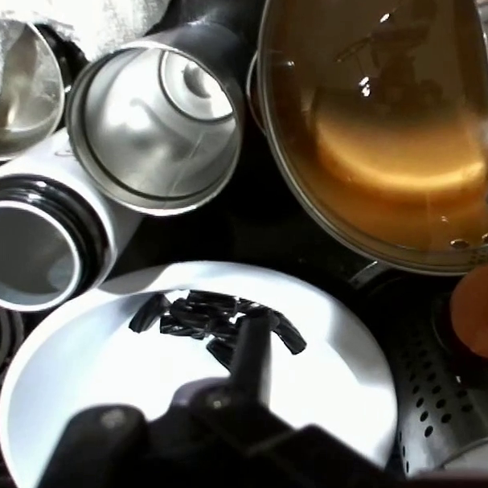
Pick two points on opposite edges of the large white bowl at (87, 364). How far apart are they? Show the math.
Real span ≈ 26.6 cm
Edges: (2, 388), (383, 355)
Apparent span = √((383 - 2)² + (388 - 355)²) = 382 px
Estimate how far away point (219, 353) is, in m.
0.539
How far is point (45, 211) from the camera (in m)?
0.256
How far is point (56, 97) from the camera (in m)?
0.429
